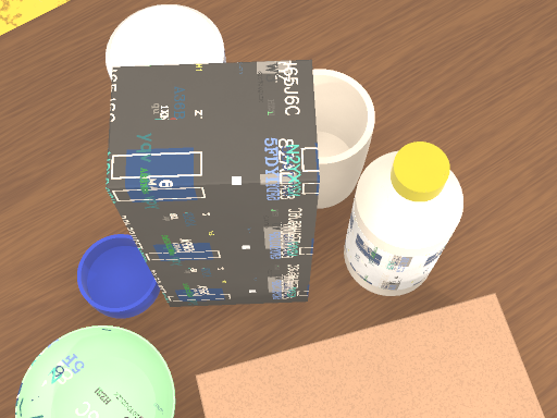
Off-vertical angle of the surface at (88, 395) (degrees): 90°
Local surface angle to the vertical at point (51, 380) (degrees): 49°
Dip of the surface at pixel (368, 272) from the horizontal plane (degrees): 90°
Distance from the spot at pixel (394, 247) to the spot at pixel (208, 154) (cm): 14 centimetres
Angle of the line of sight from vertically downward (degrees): 23°
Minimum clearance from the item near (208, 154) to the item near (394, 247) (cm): 3 centimetres
